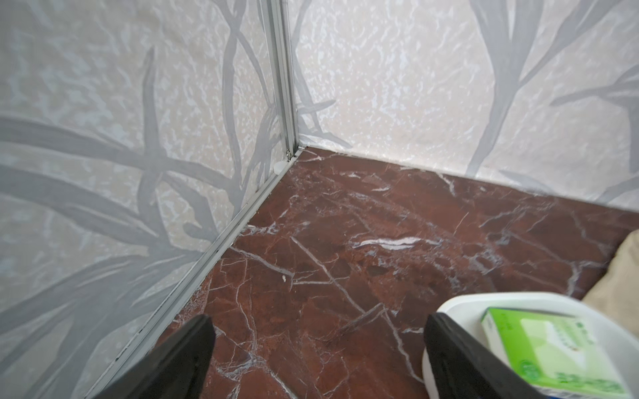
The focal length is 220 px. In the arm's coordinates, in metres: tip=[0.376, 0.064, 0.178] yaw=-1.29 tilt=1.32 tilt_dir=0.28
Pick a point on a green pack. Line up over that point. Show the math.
Green pack: at (552, 348)
Going straight down, the gripper lands: below the picture
Gap right in the picture ≈ 0.185 m
Gap up in the picture ≈ 0.020 m
Picture right, in the arm's axes = (cos(yaw), sin(yaw)) = (cos(-1.29), sin(-1.29)) = (0.277, -0.961)
Picture up, in the arm's axes = (-sin(yaw), cos(yaw)) = (0.961, 0.277)
Move = gap right × picture right + gap up × picture up = 0.185 × (0.277, -0.961) + 0.020 × (0.961, 0.277) = (0.070, -0.172) m
New position = tip + move = (0.376, 0.064) + (0.070, -0.172) = (0.446, -0.108) m
Distance to move = √(0.070² + (-0.172)²) = 0.186 m
Lined up to begin with (within 0.02 m)? 0.186 ≥ 0.02, so no
